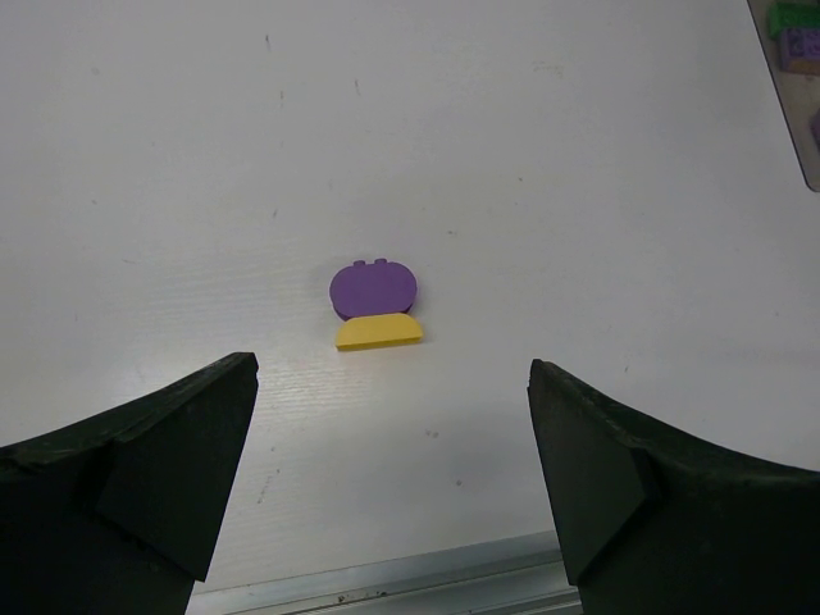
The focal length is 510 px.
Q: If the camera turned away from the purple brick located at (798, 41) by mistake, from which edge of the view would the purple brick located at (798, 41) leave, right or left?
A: Right
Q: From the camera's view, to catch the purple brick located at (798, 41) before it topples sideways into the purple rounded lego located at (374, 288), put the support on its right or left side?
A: Left
